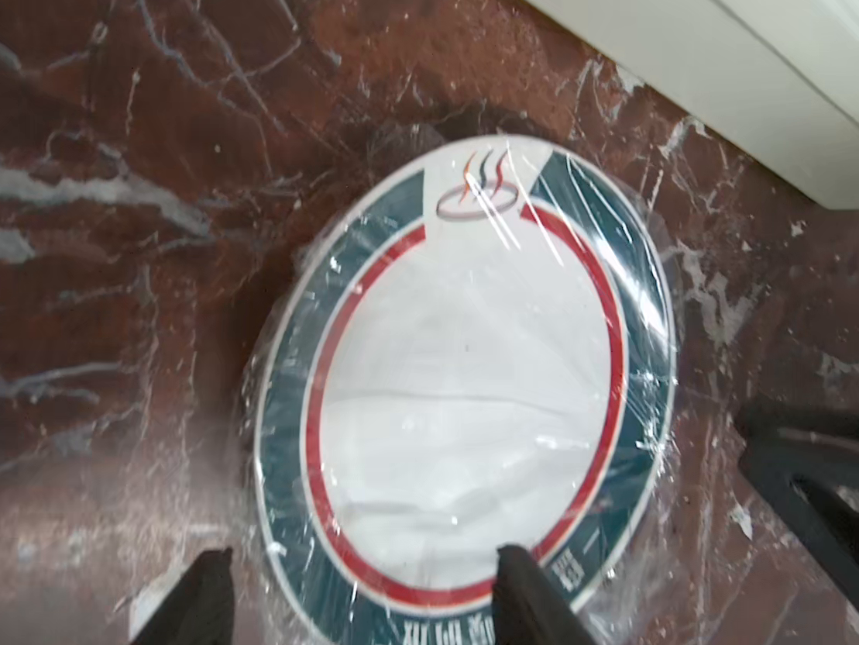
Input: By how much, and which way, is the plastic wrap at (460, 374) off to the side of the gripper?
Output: Right: 3.7 cm
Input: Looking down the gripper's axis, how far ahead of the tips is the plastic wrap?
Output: 9.5 cm
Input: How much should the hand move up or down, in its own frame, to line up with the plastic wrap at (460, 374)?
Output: Down: 2.8 cm
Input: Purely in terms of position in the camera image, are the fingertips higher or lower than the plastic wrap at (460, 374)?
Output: Lower
